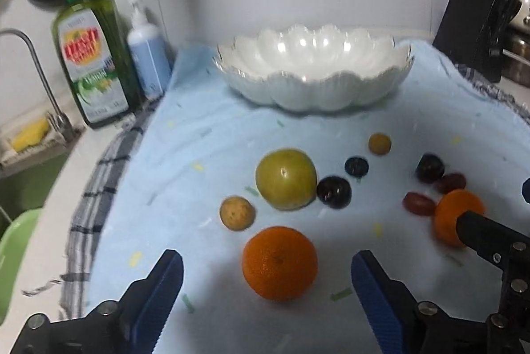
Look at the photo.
To get to the dish soap bottle at pixel 94,57, must the orange at pixel 280,262 move right or left in the picture?
(A) left
(B) right

A

Would a finger opening of 8cm be too small for the orange at pixel 280,262?
(A) Yes
(B) No

B

Which direction must the blue pump bottle at pixel 147,57 be moved, horizontally, to be centred in the photograph?
(A) left
(B) right

B

Toward which side of the frame must the orange at pixel 280,262 be moved to get to the light blue cloth at pixel 199,128? Pick left or right.
(A) left
(B) right

A

Would a robot that picked up the orange at pixel 280,262 and carried it to the light blue cloth at pixel 199,128 need to move it farther from the camera or closer to the camera?
(A) farther
(B) closer

A

Thinking about the dish soap bottle at pixel 94,57, would the orange at pixel 280,262 need to go farther away from the camera or closer to the camera to end up in the same spot?
(A) closer
(B) farther

B

With respect to the blue pump bottle at pixel 147,57, where is the orange at pixel 280,262 in depth from the camera: farther or closer?
(A) farther
(B) closer

B

